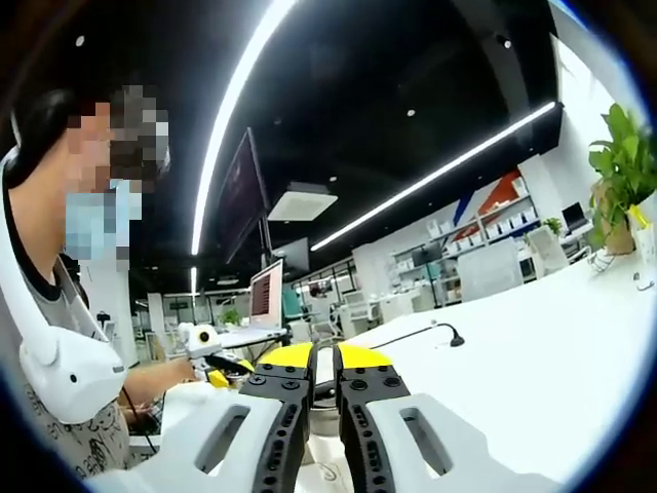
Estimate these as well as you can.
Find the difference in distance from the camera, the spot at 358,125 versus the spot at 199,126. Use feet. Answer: About 2.1 feet further away.
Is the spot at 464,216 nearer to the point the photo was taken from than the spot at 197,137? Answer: no
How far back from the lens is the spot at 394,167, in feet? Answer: About 11.8 feet from the camera.
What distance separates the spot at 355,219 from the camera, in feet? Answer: It's roughly 15.8 feet from the lens.
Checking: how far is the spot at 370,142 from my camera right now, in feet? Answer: 9.5 feet from the camera.
